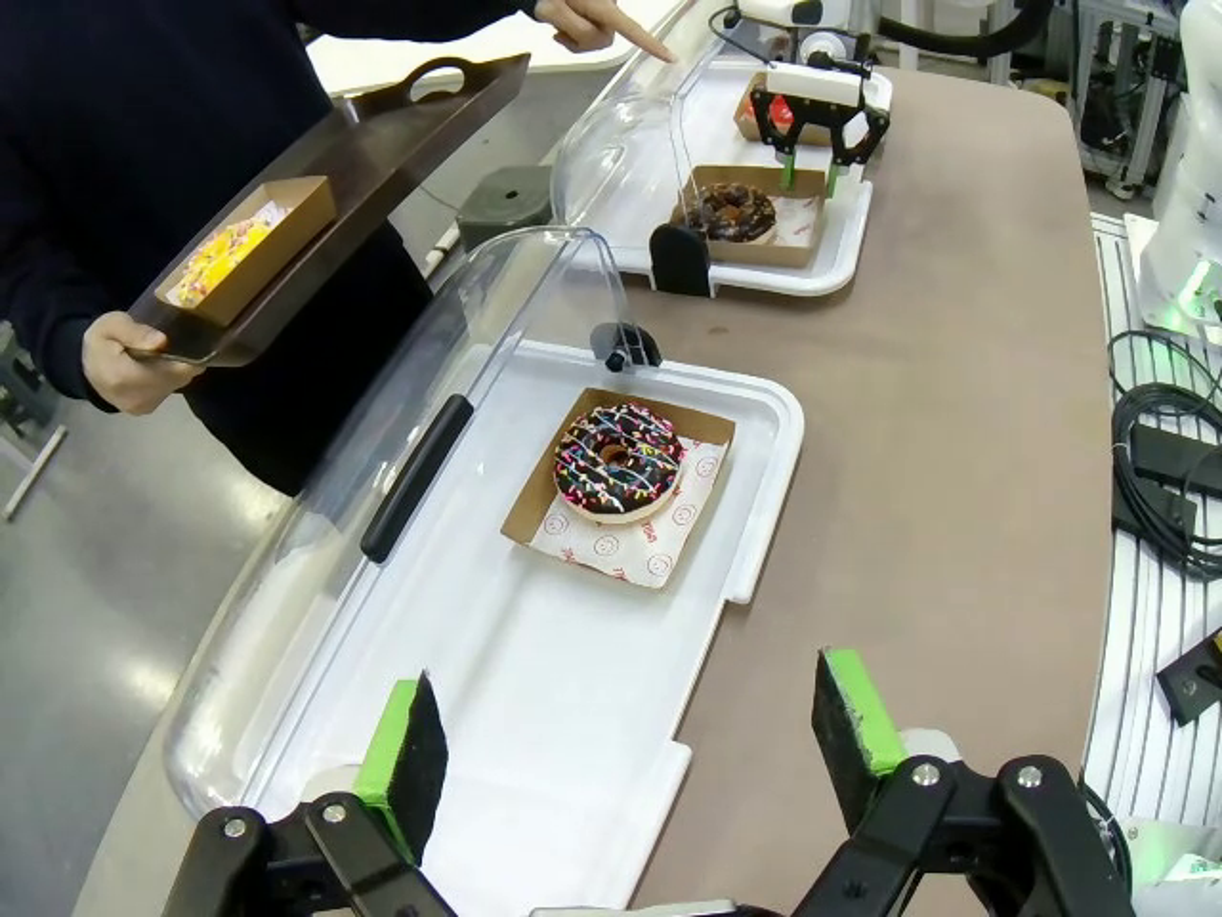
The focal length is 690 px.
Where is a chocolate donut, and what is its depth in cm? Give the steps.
Pixel: (621, 453)
Edges: (561, 438), (673, 486)
Apparent size = √((673 − 561)² + (486 − 438)²) = 122 px
Actual size ≈ 9.2 cm
Distance = focal length × actual size ÷ apparent size = 690 × 9.2 ÷ 122 = 52.0 cm
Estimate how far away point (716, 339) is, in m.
0.594
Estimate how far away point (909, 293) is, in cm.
57.9
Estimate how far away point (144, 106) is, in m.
0.431
